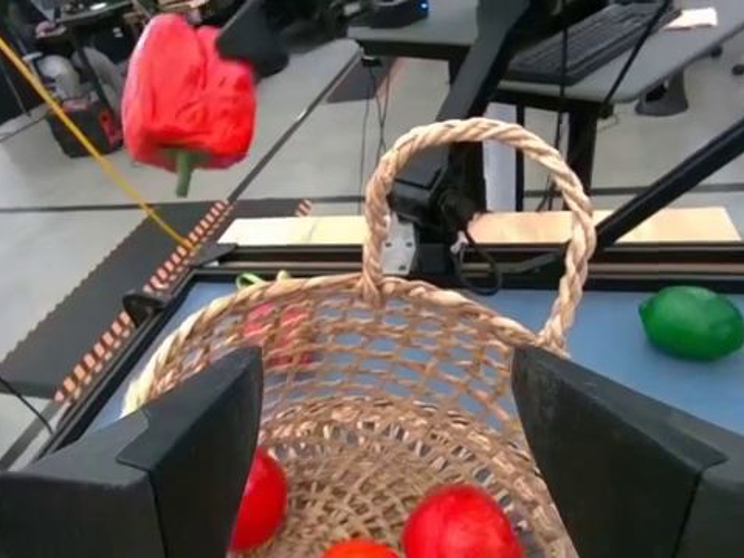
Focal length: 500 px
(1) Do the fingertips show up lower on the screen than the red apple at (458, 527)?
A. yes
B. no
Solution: B. no
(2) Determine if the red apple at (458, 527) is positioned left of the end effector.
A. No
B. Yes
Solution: A. No
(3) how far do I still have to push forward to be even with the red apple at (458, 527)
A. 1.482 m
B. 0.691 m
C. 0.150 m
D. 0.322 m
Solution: C. 0.150 m
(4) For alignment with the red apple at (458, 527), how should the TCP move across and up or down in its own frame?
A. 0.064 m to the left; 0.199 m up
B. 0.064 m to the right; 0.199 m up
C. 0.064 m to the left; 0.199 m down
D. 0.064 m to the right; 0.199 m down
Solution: D. 0.064 m to the right; 0.199 m down
